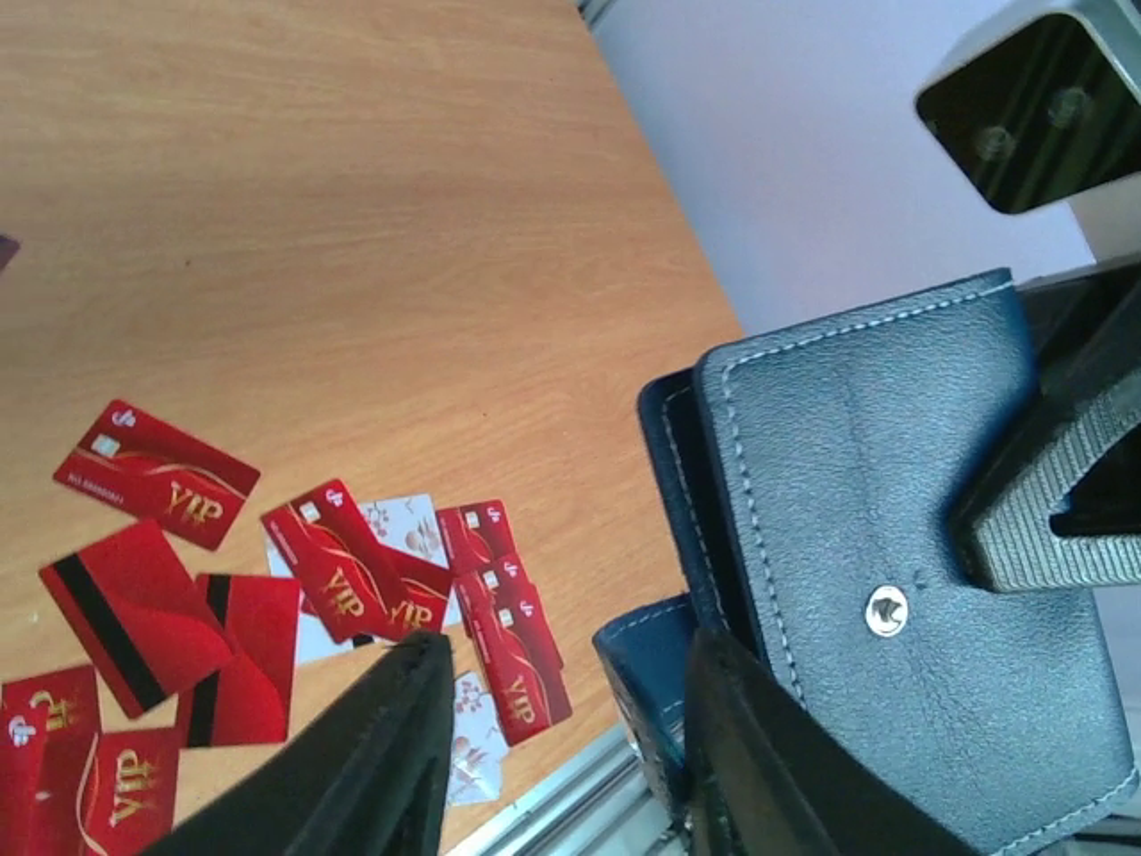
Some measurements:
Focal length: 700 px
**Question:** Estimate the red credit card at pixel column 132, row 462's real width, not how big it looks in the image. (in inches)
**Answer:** About 2.0in.

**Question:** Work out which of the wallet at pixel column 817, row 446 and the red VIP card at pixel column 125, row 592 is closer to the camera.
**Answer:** The wallet.

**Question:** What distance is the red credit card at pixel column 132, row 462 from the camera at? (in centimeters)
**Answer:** About 36.7cm.

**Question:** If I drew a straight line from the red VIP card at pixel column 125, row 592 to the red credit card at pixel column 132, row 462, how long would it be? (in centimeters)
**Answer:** About 6.8cm.

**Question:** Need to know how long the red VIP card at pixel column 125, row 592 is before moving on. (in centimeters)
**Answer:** About 8.4cm.

